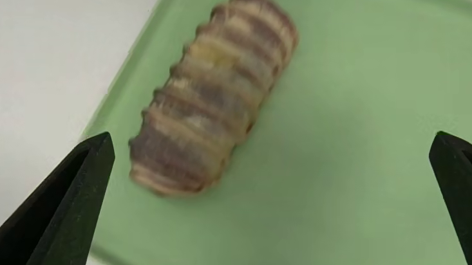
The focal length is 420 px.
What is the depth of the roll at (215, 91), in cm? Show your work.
Real size ≈ 14.9 cm
Edge pixels: (150, 190), (274, 3)
Size in the image = √((274 - 150)² + (190 - 3)²) = 224 px
Depth = focal length · real size / size in the image = 420 · 14.9 / 224 = 27.9 cm
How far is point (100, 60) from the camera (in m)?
0.337
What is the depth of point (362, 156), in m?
0.280
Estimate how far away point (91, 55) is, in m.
0.341
